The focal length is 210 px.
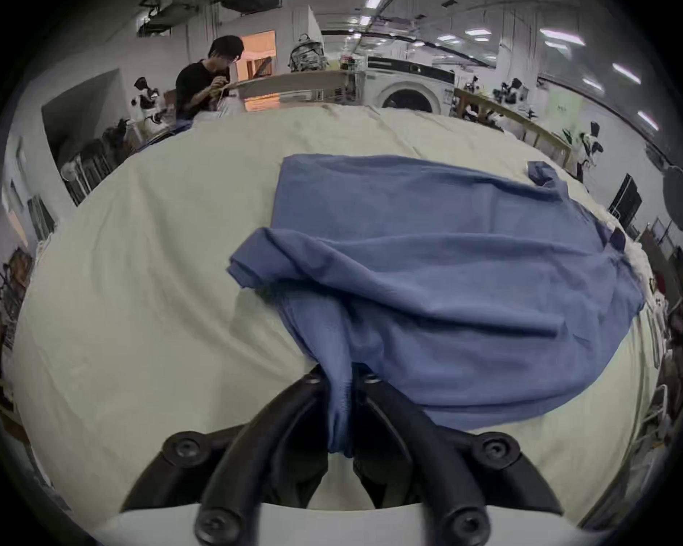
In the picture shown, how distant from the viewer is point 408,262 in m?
0.164

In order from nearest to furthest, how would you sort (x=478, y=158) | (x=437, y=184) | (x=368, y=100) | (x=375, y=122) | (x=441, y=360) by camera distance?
1. (x=441, y=360)
2. (x=437, y=184)
3. (x=478, y=158)
4. (x=375, y=122)
5. (x=368, y=100)

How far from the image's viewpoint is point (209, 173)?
21.8 cm

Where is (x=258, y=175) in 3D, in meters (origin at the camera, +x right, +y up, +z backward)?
(-0.093, 0.111, -0.206)

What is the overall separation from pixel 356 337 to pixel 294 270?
6.6 centimetres

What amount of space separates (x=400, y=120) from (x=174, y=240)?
21.43 inches

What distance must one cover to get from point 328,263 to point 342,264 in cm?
1.0

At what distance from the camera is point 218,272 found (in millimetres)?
129

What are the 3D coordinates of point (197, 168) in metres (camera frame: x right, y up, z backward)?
(-0.211, 0.154, -0.231)

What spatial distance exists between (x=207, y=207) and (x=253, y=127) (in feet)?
1.095

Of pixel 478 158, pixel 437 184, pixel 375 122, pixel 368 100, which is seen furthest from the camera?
pixel 368 100

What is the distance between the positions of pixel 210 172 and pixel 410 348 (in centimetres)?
30.6

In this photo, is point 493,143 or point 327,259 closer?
point 327,259

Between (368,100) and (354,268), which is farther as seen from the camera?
(368,100)

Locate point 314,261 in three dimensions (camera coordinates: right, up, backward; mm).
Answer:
(-20, 8, -147)

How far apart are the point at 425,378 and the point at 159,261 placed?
9.01 inches

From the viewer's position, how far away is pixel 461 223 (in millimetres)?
199

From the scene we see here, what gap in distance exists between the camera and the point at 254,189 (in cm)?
18.8

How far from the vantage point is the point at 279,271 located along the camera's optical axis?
0.485 ft

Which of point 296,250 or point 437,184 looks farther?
point 437,184

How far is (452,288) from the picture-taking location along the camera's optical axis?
152 millimetres

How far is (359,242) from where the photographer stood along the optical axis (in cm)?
16.5

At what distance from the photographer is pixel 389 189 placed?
0.723 ft
